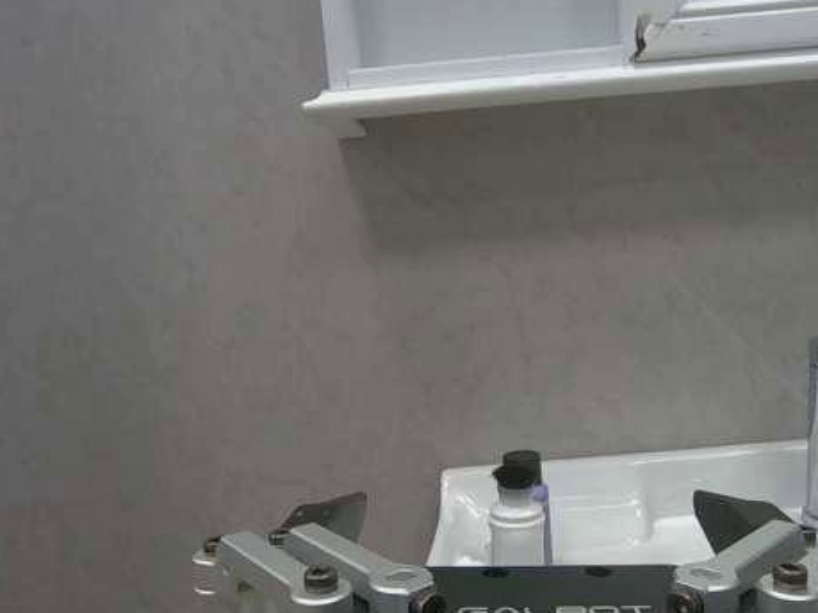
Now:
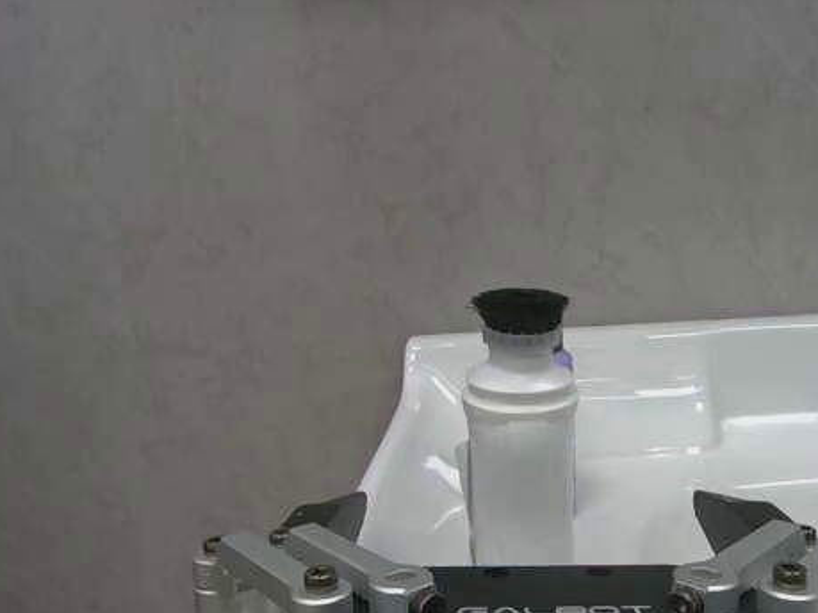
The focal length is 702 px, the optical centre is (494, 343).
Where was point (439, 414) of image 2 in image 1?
[467, 523]
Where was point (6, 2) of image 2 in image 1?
[185, 263]
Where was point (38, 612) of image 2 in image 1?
out of view
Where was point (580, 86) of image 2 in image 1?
[551, 306]
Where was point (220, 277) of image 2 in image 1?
[315, 432]
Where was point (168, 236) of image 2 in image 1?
[281, 406]
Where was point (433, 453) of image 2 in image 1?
[465, 549]
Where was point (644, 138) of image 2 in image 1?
[593, 337]
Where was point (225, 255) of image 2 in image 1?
[319, 418]
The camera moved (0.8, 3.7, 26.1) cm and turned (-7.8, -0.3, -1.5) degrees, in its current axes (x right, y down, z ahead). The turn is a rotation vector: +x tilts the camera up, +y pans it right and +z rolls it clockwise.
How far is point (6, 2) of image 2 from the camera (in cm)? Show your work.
Same point in image 1: (185, 263)
Lens distortion: small
Without the rotation = (185, 263) rotated by (7.8, 0.3, 1.5) degrees = (185, 156)
Shift in x = 185 - 6 = 179 px
Pixels from centre = 185 - 494 = -309 px
Depth = (focal length * move right - pixels from centre * move ahead) / shift = (702 * 0.8 - (-309) * 26.1) / 179 = (561.6 - (-8064.9)) / 179 = 8626.5 / 179 = 48.2 cm
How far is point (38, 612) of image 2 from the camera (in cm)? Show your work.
Same point in image 1: out of view, so can't triangulate
Estimated depth: about 59.4 cm
